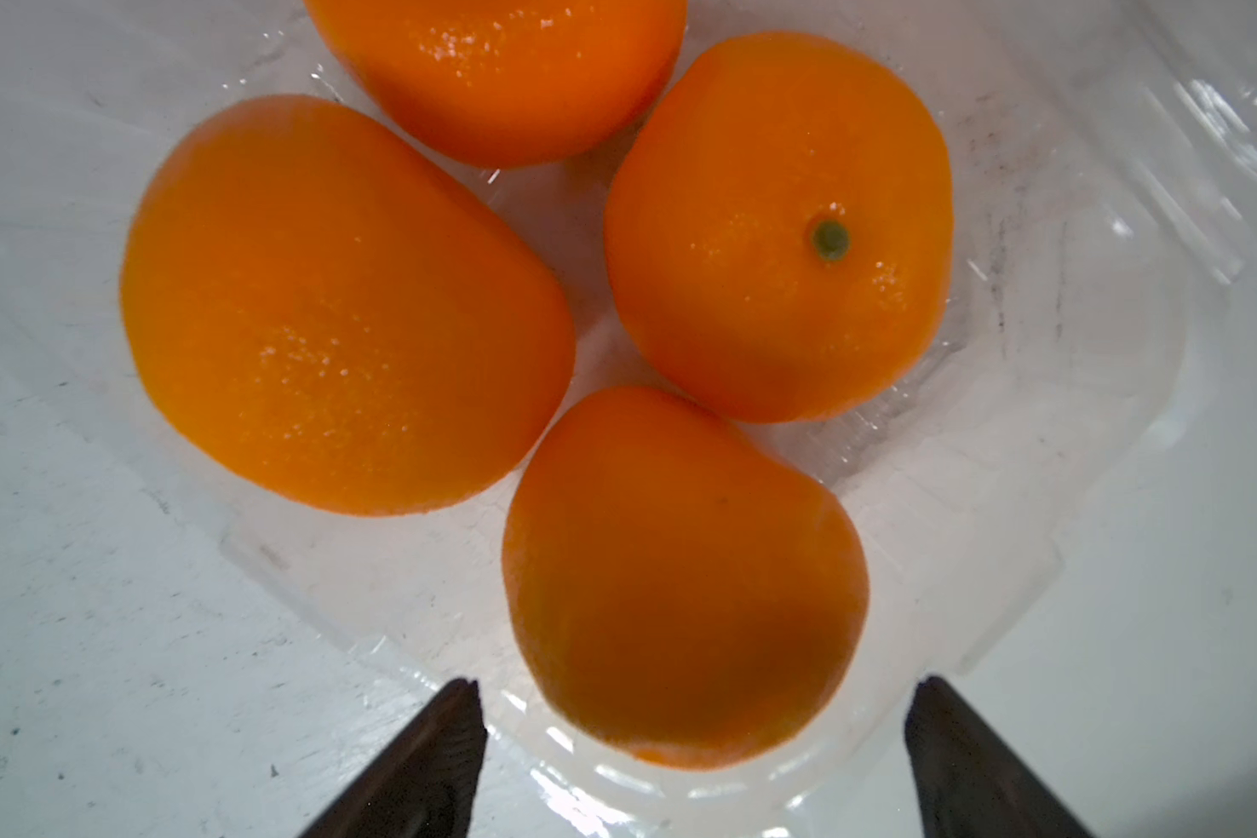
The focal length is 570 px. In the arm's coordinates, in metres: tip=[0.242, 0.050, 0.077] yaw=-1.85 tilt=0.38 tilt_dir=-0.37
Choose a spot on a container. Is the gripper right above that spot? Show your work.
Container: pixel (91, 6)
Going straight down, the gripper lands at: (701, 707)
Offset right in the picture: about -0.149 m
Offset up in the picture: about 0.132 m
Picture right, in the arm's axes = (cos(yaw), sin(yaw)) = (cos(-1.85), sin(-1.85)) = (-0.276, -0.961)
Picture up, in the arm's axes = (-sin(yaw), cos(yaw)) = (0.961, -0.276)
Move = offset right * picture right + offset up * picture up = -0.149 * (-0.276, -0.961) + 0.132 * (0.961, -0.276) = (0.168, 0.107) m
Target = tip + move = (0.242, 0.050) + (0.168, 0.107) = (0.410, 0.157) m
Length of the move = sqrt(0.168^2 + 0.107^2) = 0.199 m
Lined up (within 0.02 m)? 0.199 >= 0.02, so no
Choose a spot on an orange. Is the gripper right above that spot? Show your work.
Orange: pixel (347, 321)
Going straight down, the gripper lands at: (701, 707)
Offset right in the picture: about -0.053 m
Offset up in the picture: about 0.060 m
Picture right, in the arm's axes = (cos(yaw), sin(yaw)) = (cos(-1.85), sin(-1.85)) = (-0.276, -0.961)
Picture up, in the arm's axes = (-sin(yaw), cos(yaw)) = (0.961, -0.276)
Move = offset right * picture right + offset up * picture up = -0.053 * (-0.276, -0.961) + 0.060 * (0.961, -0.276) = (0.072, 0.034) m
Target = tip + move = (0.242, 0.050) + (0.072, 0.034) = (0.314, 0.084) m
Length of the move = sqrt(0.072^2 + 0.034^2) = 0.080 m
Lined up (within 0.02 m)? 0.080 >= 0.02, so no
